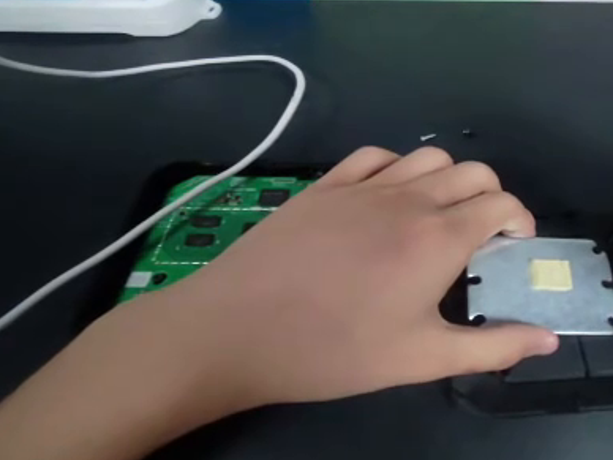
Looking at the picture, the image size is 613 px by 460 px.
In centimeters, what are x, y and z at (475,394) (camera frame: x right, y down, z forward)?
(6.3, 8.1, 19.4)

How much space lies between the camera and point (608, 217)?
21.1 centimetres

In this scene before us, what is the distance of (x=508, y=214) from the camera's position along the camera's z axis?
17.5 centimetres

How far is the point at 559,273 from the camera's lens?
0.647 feet

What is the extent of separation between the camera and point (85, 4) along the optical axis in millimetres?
342

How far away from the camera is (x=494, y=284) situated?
0.201 meters

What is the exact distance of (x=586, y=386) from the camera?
0.602ft

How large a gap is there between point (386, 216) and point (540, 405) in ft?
0.369

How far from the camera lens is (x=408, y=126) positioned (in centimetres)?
27.3

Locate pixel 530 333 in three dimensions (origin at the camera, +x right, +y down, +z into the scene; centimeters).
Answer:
(8.0, 5.1, 17.8)

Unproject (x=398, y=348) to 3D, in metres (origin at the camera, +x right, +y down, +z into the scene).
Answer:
(0.028, 0.046, 0.160)

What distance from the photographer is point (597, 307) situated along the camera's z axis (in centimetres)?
19.3

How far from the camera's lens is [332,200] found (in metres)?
0.181
